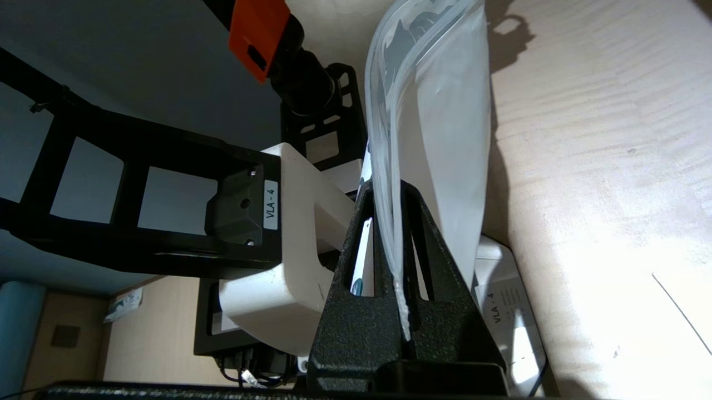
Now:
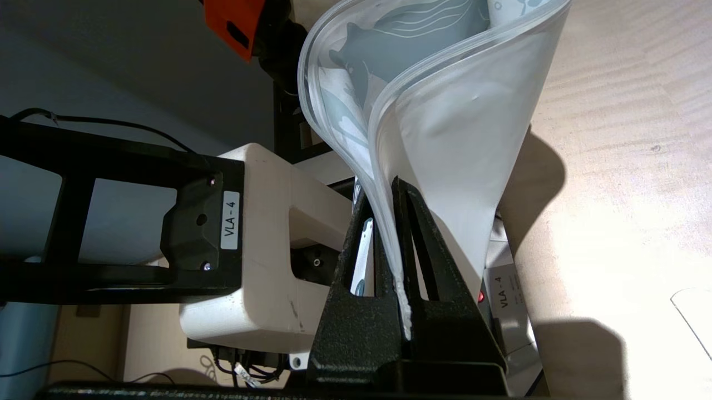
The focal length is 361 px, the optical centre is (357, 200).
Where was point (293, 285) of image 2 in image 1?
[320, 271]
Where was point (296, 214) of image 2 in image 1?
[319, 212]
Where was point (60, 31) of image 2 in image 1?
[77, 54]
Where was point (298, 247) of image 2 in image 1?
hidden
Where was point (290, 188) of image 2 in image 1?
[314, 186]
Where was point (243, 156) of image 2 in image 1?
[279, 152]
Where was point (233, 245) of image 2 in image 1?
[274, 226]
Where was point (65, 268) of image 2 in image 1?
[138, 232]
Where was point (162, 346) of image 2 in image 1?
[142, 373]
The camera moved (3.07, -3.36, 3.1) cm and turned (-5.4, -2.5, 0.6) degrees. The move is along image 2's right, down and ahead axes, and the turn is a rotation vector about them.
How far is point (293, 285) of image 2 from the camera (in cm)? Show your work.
Match in image 1: (320, 271)
Lens distortion: small
With the camera's turn undone = (320, 271) rotated by (5.4, 2.5, -0.6) degrees = (337, 236)
Disparity in y = 236 - 285 = -49 px
Pixels from centre = 236 - 200 = 36 px
Depth = (focal length * move down - pixels from centre * move ahead) / disparity = (361 * (-3.36) - 36 * 3.1) / (-49) = (-1212.96 - 111.6) / (-49) = -1324.56 / (-49) = 27.0 cm
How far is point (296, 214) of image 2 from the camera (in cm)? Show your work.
Match in image 1: (319, 212)
Lens distortion: small
With the camera's turn undone = (319, 212) rotated by (5.4, 2.5, -0.6) degrees = (335, 178)
Disparity in x = 335 - 296 = 39 px
Pixels from centre = 335 - 357 = -22 px
Depth = (focal length * move right - pixels from centre * move ahead) / disparity = (361 * 3.07 - (-22) * 3.1) / 39 = (1108.27 - (-68.2)) / 39 = 1176.47 / 39 = 30.2 cm
